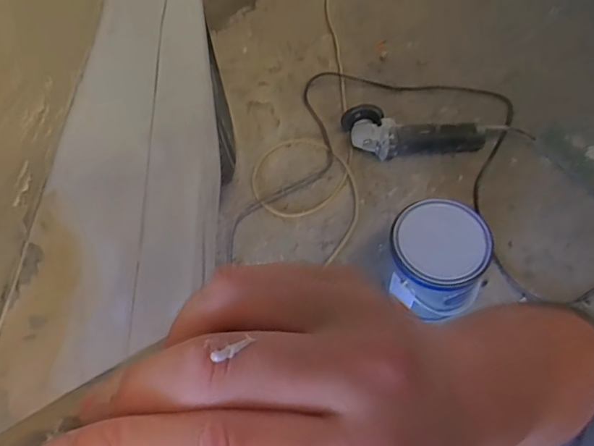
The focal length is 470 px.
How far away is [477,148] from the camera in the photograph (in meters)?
0.987

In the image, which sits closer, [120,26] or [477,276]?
[120,26]

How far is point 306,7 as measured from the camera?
4.314 feet

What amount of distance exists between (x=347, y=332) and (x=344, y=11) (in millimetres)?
1293

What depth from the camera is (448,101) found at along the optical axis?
3.597ft

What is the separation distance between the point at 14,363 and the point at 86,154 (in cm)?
10.9

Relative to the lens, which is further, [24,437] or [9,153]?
[9,153]

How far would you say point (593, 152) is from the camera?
964mm

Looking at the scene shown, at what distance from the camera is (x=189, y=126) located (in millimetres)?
429

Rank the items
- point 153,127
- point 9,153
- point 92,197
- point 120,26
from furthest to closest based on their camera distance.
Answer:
point 153,127 > point 120,26 > point 92,197 > point 9,153

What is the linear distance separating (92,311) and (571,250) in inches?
35.58

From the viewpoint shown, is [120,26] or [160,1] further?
[160,1]

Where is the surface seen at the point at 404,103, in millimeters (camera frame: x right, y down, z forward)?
(245, -270, 1064)

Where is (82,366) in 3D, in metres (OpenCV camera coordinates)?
(-0.099, 0.067, 0.220)

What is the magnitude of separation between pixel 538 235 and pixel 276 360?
0.921 metres

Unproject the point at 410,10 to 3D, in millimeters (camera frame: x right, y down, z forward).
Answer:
(298, -557, 1230)

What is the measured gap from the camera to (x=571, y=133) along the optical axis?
973mm

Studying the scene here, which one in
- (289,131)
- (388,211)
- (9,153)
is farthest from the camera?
(289,131)

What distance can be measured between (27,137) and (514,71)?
3.907ft

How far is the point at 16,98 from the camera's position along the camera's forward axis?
7.14 inches

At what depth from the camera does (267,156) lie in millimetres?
1047

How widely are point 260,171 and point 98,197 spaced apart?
30.92 inches

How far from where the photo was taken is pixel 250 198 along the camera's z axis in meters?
0.989
